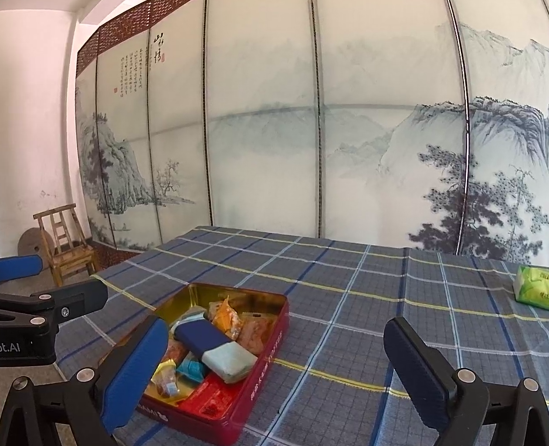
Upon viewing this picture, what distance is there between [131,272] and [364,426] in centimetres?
59.3

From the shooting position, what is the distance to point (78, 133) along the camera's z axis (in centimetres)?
160.6

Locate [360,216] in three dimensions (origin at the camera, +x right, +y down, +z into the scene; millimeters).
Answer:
(290, -25, 869)

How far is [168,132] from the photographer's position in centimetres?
121.7

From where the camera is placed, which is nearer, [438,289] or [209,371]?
[209,371]

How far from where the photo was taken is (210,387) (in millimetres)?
252

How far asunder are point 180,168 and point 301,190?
639 millimetres

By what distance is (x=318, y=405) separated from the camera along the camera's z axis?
240 millimetres

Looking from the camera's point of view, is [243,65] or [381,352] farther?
[243,65]

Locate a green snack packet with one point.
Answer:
(542,295)

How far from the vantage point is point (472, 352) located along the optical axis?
0.27 m

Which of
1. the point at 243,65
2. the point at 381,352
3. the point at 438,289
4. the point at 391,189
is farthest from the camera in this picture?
the point at 243,65

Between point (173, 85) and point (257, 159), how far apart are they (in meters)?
0.63

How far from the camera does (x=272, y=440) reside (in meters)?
0.20

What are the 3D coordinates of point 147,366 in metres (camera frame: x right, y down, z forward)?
(-0.048, 0.053, 0.082)

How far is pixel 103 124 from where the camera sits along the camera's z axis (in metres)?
1.43

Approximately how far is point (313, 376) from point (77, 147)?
226.9 centimetres

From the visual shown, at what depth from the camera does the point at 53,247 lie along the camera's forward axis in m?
1.65
